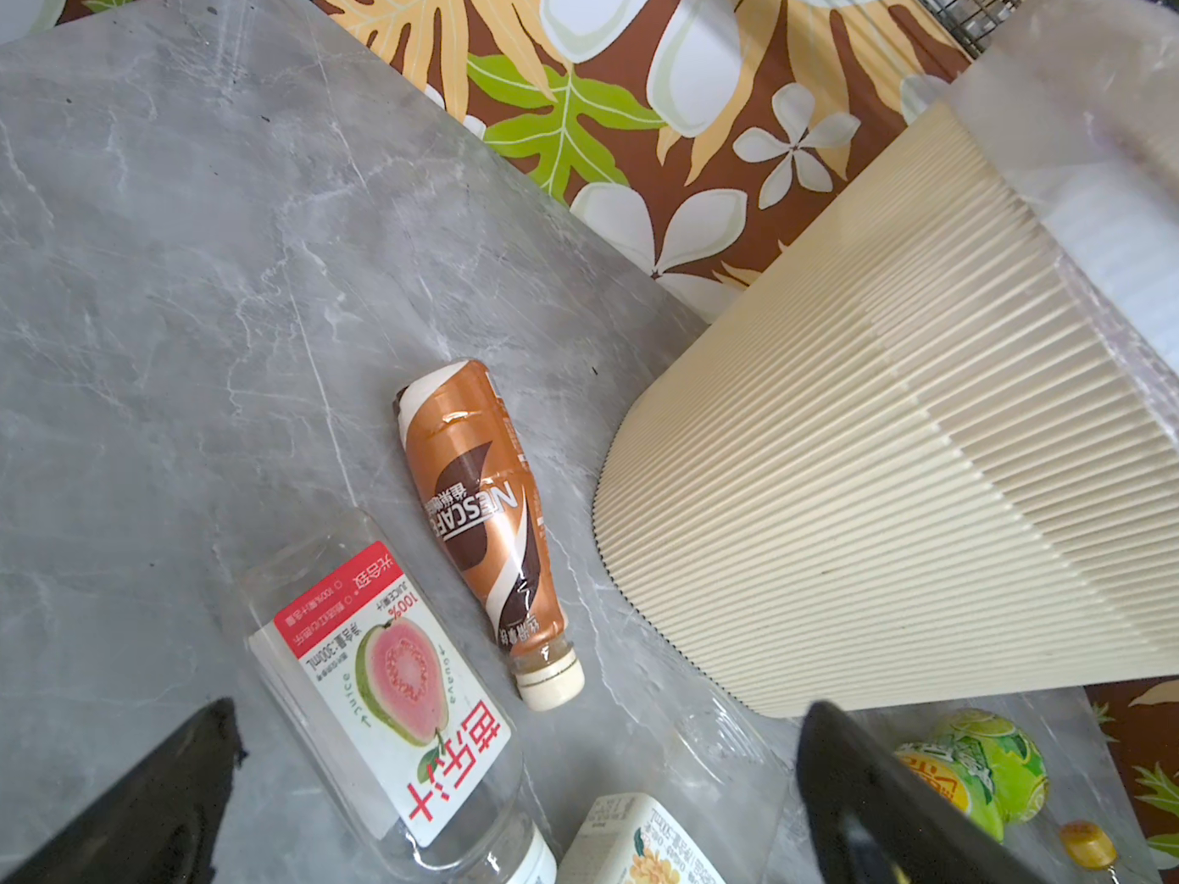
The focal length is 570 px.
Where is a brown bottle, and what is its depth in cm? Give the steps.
Pixel: (469, 467)
Opposite edges: (450, 556), (543, 519)
Span in the image = √((543 - 450)² + (556 - 519)²) = 100 px
Actual span ≈ 4.8 cm
Distance from the camera = focal length × actual span / span in the image = 570 × 4.8 / 100 = 27.4 cm
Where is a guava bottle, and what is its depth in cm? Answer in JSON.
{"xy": [395, 717], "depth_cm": 20.8}
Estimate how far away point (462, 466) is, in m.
0.273
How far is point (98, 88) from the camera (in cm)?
33.3
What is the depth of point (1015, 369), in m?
0.190
